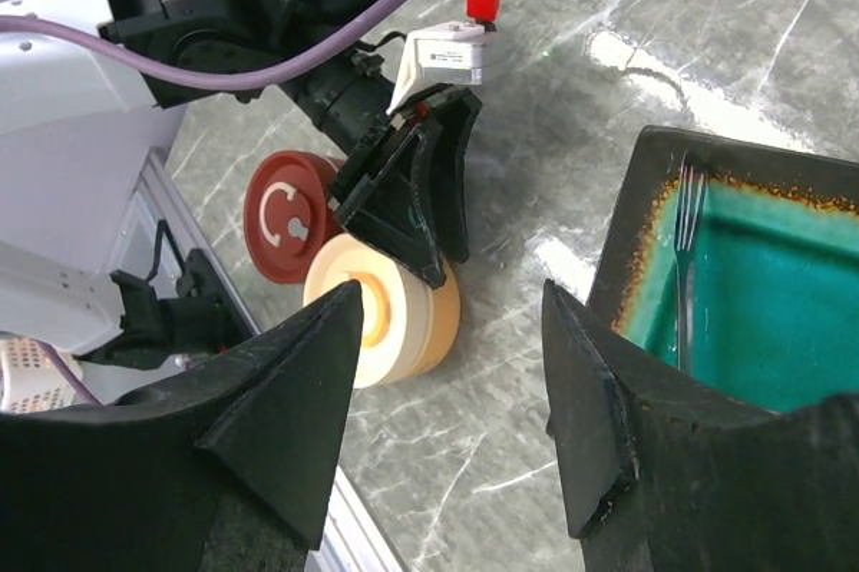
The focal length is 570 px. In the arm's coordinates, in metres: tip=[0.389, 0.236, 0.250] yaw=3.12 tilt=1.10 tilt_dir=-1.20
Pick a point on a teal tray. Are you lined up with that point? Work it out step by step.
Teal tray: at (808, 250)
Spot straight below the gripper: (699, 286)
Error right in the image ≈ 0.057 m
Error up in the image ≈ 0.019 m
Image right, in the arm's axes = (cos(yaw), sin(yaw)) = (cos(3.12), sin(3.12)) = (-1.000, 0.022)
Image up, in the arm's axes = (-sin(yaw), cos(yaw)) = (-0.022, -1.000)
Move = error right * image right + error up * image up = 0.057 * (-1.000, 0.022) + 0.019 * (-0.022, -1.000) = (-0.057, -0.018) m
Target = tip + move = (0.389, 0.236) + (-0.057, -0.018) = (0.332, 0.218) m
Distance to move = sqrt((-0.057)^2 + (-0.018)^2) = 0.060 m
Lined up (within 0.02 m)? 0.060 >= 0.02, so no
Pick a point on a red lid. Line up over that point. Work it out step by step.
Red lid: at (288, 224)
Spot straight below the gripper: (699, 286)
Error right in the image ≈ -0.316 m
Error up in the image ≈ 0.049 m
Image right, in the arm's axes = (cos(yaw), sin(yaw)) = (cos(3.12), sin(3.12)) = (-1.000, 0.022)
Image up, in the arm's axes = (-sin(yaw), cos(yaw)) = (-0.022, -1.000)
Move = error right * image right + error up * image up = -0.316 * (-1.000, 0.022) + 0.049 * (-0.022, -1.000) = (0.315, -0.056) m
Target = tip + move = (0.389, 0.236) + (0.315, -0.056) = (0.704, 0.180) m
Distance to move = sqrt(0.315^2 + (-0.056)^2) = 0.320 m
Lined up before the move (within 0.02 m)? 0.320 >= 0.02, so no
